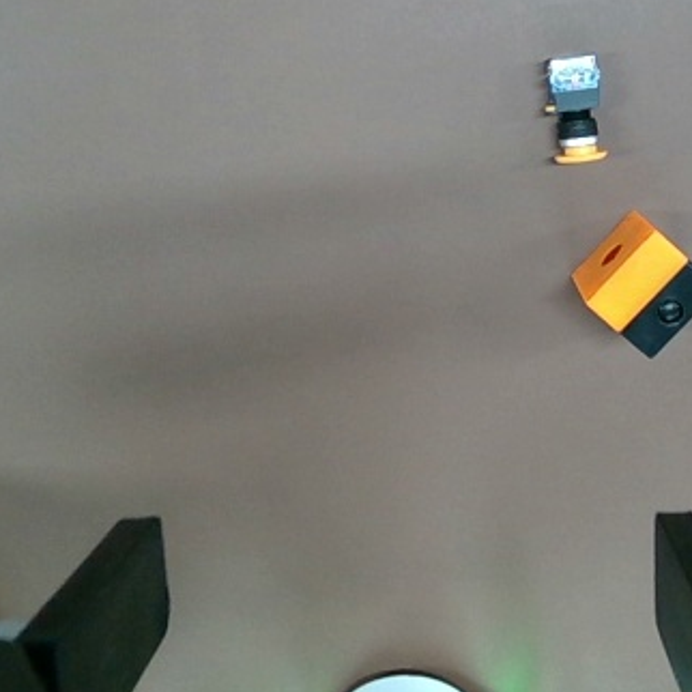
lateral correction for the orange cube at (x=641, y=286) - Right
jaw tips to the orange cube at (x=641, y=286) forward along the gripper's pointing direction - 40.9 centimeters
